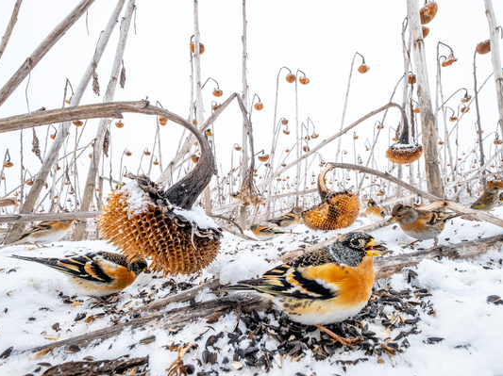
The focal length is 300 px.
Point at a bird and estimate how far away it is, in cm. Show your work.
Position in the image: (322, 283)
Edge pixels: (226, 290), (386, 253)
Size in the image = sqrt((386 - 226)^2 + (290 - 253)^2) = 164 px
Real size ≈ 15.0 cm
Depth = focal length * real size / size in the image = 300 * 15.0 / 164 = 27.4 cm
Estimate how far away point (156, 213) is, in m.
0.266
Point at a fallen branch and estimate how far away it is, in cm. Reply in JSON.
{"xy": [259, 302], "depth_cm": 30.9}
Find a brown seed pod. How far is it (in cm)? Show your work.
Position in the image: (158, 233)
Edge pixels: (104, 208), (213, 258)
Size in the image = sqrt((213 - 104)^2 + (258 - 208)^2) = 120 px
Real size ≈ 10.6 cm
Depth = focal length * real size / size in the image = 300 * 10.6 / 120 = 26.5 cm
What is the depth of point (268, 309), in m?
0.312
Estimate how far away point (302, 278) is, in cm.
27.9
